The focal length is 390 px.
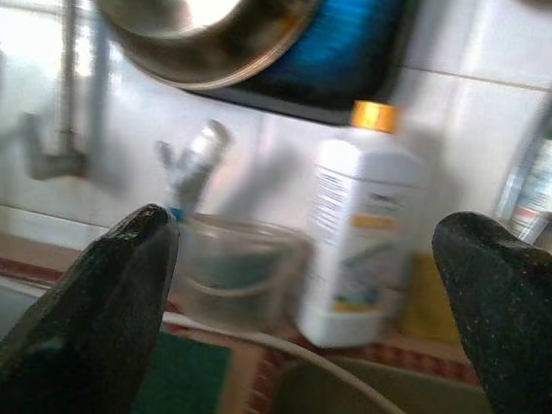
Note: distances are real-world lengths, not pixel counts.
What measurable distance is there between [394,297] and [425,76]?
0.793ft

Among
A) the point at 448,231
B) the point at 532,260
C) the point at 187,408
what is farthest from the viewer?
the point at 187,408

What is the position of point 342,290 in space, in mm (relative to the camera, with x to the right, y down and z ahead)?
(59, 74, 351)

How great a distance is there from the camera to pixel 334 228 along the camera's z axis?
34.8cm

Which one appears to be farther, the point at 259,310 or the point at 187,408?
the point at 259,310

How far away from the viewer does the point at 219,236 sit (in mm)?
343

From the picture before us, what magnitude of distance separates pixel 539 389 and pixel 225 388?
0.220m

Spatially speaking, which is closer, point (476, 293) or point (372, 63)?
point (476, 293)

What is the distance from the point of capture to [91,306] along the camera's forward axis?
62mm

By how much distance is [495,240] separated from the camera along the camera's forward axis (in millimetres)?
81

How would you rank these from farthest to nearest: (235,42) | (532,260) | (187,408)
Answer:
(235,42)
(187,408)
(532,260)

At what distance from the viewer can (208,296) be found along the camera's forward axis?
1.130 ft

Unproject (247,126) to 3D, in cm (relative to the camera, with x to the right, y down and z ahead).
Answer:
(-3.2, -8.9, 43.3)

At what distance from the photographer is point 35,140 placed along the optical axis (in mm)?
391

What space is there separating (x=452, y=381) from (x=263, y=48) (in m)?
0.355

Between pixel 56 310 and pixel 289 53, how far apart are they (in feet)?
1.117

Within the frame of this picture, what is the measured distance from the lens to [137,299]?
0.244 ft

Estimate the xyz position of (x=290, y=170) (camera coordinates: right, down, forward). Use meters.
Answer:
(0.016, -0.041, 0.436)

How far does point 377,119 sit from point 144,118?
0.260 metres

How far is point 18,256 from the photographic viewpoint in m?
0.450

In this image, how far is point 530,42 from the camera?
388 mm

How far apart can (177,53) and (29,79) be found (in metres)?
0.218

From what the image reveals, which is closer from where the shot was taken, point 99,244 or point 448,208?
point 99,244
